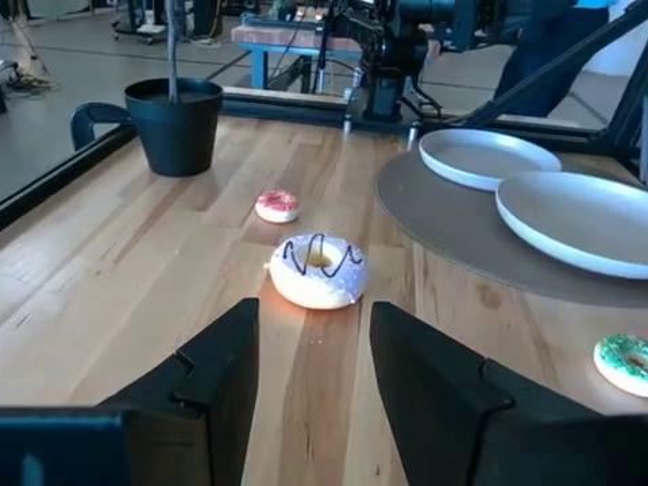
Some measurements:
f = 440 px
Input: Estimate the distance between the camera and point [31, 65]. Tell me briefly.
Output: The camera is separated from point [31, 65] by 3.669 m.
Input: Quick one: point [424, 343] or point [88, 338], which is farther out from the camera? Use a full sentence.
Output: Of point [88, 338] and point [424, 343], the one sitting further away is point [88, 338].
Input: Which is closer to where the photo was taken from, point [465, 319] or point [342, 97]? Use a full sentence.
Output: Comparing how far point [465, 319] and point [342, 97] are from the camera, the nearer is point [465, 319].
Input: From the camera's point of view, is point [402, 87] more than 1 m away? True or false?
Output: False.
Input: What is the Euclidean distance between point [402, 87] and point [31, 65]? Use a full sentence.
Output: The real-world distance between point [402, 87] and point [31, 65] is approximately 4.225 m.
Input: Say the depth of point [150, 251]. Tell me briefly.
Output: The camera depth at point [150, 251] is 0.423 m.
